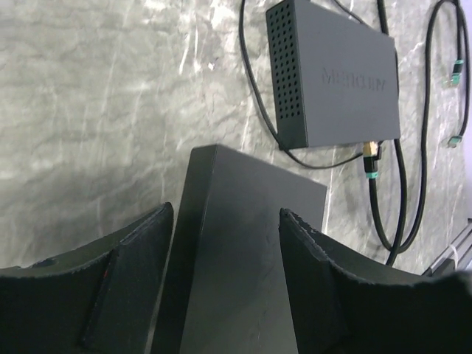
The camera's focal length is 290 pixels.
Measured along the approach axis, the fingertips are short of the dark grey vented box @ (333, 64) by 11.9 cm.
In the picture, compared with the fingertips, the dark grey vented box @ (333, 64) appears higher.
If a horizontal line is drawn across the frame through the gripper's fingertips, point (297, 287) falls below it.
